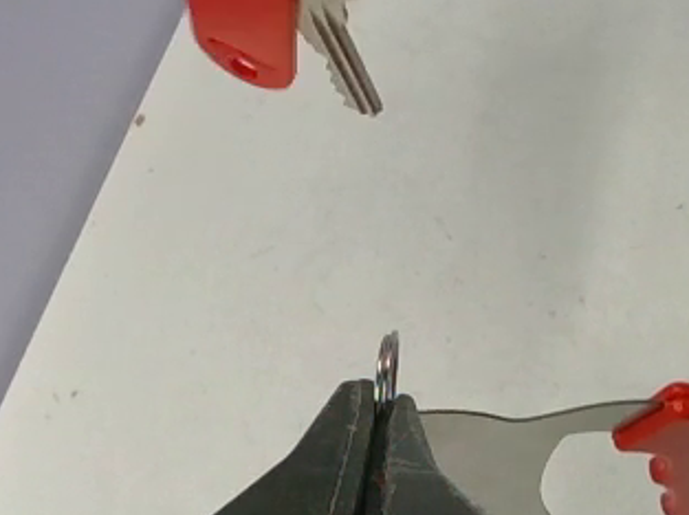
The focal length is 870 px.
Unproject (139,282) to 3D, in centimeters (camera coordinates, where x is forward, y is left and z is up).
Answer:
(71.0, 16.4, -2.1)

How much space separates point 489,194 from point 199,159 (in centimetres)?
30.3

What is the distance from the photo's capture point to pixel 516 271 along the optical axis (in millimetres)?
493

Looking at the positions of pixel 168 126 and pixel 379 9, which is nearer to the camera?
pixel 379 9

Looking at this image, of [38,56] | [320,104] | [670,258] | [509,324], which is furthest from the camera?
[38,56]

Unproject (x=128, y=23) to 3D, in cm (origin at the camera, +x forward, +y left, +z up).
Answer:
(85.6, 20.5, 22.3)

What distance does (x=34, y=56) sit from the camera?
78.2cm

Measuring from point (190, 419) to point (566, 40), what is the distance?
13.99 inches

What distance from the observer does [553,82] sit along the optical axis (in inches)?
21.53

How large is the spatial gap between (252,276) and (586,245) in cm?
25.5

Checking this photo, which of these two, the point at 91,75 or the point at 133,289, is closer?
the point at 133,289

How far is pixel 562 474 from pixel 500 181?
0.635 feet

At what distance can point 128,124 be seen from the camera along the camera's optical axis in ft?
2.794

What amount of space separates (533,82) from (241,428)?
0.292m

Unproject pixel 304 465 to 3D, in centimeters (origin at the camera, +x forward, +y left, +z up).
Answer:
(10.5, 0.5, -2.5)

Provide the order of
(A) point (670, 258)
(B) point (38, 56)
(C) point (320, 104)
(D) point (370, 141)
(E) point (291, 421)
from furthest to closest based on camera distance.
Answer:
(B) point (38, 56) → (C) point (320, 104) → (D) point (370, 141) → (E) point (291, 421) → (A) point (670, 258)

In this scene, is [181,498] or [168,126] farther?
[168,126]

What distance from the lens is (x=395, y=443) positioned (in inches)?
4.43

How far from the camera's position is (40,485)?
0.660 meters

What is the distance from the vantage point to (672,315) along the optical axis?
42.2 centimetres

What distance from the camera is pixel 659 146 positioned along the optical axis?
1.562 ft

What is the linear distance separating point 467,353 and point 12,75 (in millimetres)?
495

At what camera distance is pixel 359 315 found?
54.9cm
